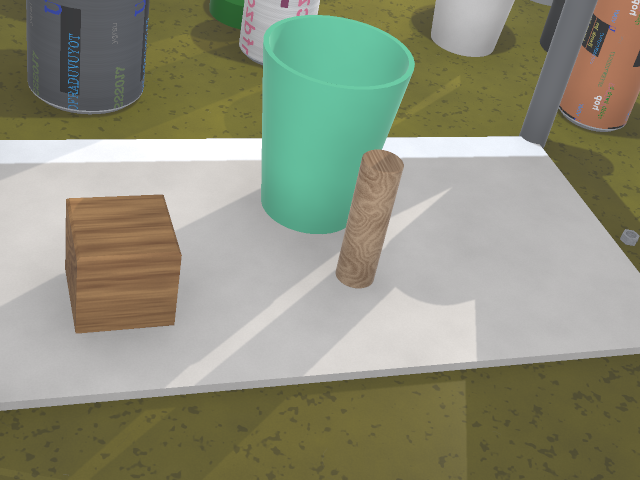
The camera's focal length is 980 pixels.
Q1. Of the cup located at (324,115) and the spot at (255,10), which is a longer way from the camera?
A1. the spot at (255,10)

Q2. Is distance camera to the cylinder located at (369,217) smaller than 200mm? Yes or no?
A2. no

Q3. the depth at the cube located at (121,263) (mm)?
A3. 439mm

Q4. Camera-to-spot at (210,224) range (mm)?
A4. 543mm

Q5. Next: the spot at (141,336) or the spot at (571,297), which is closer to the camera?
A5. the spot at (141,336)

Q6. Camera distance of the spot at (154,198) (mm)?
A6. 475mm

